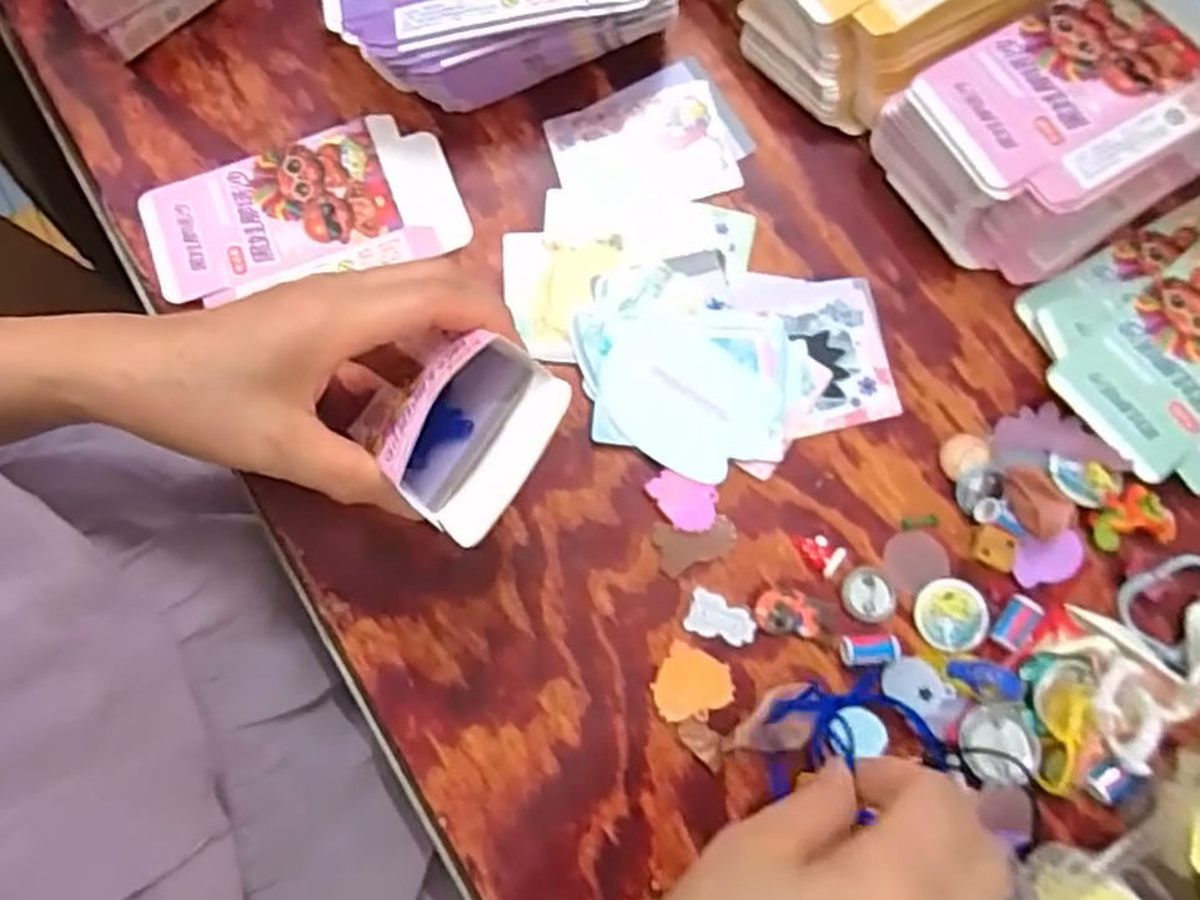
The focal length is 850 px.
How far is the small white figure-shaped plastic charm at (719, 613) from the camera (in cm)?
37.5
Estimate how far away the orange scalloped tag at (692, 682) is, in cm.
36.8
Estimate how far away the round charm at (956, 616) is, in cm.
37.2
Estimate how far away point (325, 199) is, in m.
0.42
